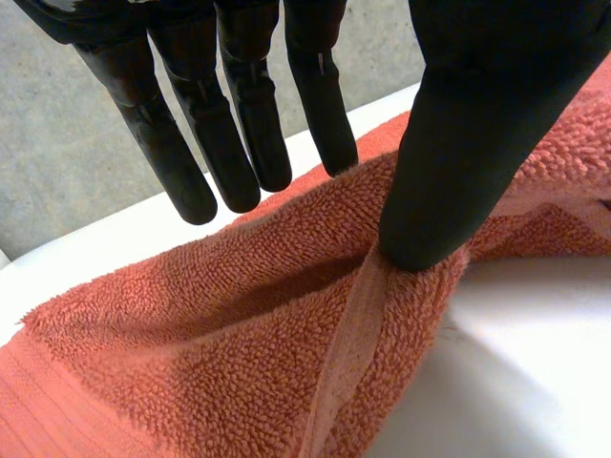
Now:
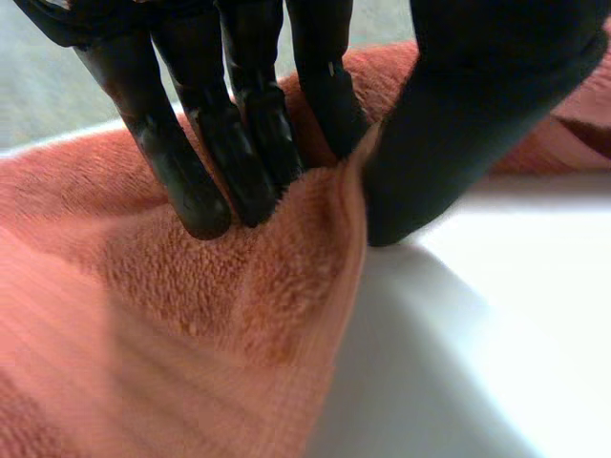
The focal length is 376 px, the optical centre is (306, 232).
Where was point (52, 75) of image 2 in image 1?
[85, 168]
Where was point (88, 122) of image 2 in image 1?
[120, 205]
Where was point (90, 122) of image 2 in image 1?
[121, 205]
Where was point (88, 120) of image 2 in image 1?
[120, 204]
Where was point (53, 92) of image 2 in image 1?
[87, 183]
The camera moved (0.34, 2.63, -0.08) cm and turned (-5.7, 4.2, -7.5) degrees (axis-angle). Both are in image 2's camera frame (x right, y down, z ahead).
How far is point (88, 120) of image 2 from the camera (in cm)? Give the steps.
In image 1: (120, 204)
Lens distortion: small
Without the rotation = (120, 204) rotated by (5.7, -4.2, 7.5) degrees = (89, 137)
Disparity in y = 137 − 120 = 17 px
Pixels from centre = 137 − 232 = -95 px
Depth = (focal length × move down − pixels from centre × move ahead) / disparity = (376 × 2.63 − (-95) × (-0.08)) / 17 = (988.88 − 7.6) / 17 = 981.28 / 17 = 57.7 cm
